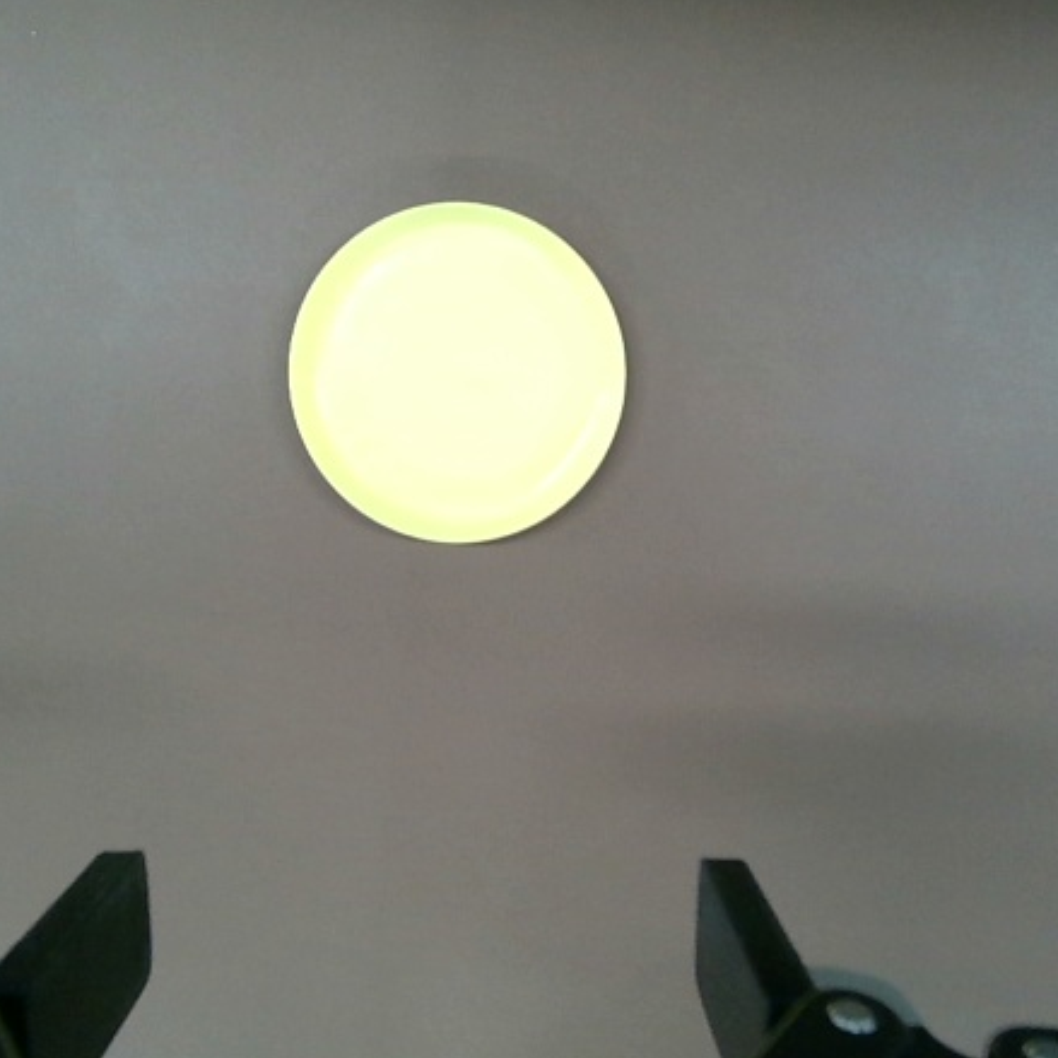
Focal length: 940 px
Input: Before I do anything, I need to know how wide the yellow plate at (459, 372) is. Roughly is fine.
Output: ~0.19 metres
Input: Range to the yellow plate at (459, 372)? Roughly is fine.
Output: ~0.53 metres
